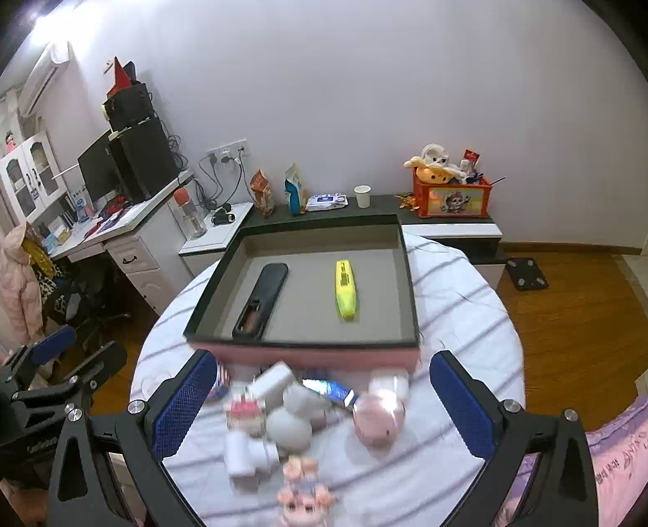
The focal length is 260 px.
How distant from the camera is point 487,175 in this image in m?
1.067

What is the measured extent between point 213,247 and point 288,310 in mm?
861

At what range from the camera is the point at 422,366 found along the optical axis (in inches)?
10.14

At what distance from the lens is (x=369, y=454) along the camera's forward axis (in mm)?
194

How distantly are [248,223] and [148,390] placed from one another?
1.033 meters

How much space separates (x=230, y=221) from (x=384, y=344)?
112.3 centimetres

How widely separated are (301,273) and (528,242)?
1617mm

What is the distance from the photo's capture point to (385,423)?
0.179m

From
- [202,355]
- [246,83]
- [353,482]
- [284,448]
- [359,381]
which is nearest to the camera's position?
[202,355]

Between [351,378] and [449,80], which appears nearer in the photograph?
[351,378]

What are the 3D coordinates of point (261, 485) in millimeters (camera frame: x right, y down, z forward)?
(-63, 222, 179)

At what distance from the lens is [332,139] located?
1091 mm

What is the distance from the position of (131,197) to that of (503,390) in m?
1.448

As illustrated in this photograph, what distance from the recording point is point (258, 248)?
46.7 cm

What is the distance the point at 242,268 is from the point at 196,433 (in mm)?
289

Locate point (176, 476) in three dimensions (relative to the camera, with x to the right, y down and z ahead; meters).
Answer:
(-0.174, 0.244, 0.180)

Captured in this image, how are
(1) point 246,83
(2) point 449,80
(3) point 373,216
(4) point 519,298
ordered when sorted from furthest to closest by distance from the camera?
(4) point 519,298 > (1) point 246,83 > (2) point 449,80 > (3) point 373,216

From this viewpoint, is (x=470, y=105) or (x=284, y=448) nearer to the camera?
(x=284, y=448)

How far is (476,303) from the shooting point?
0.988 feet

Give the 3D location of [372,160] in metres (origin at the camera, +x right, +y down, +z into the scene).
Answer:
(0.228, -0.495, 1.135)

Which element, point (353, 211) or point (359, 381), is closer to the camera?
point (359, 381)

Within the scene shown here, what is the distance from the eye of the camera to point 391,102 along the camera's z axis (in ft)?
3.091

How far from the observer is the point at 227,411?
0.719 ft
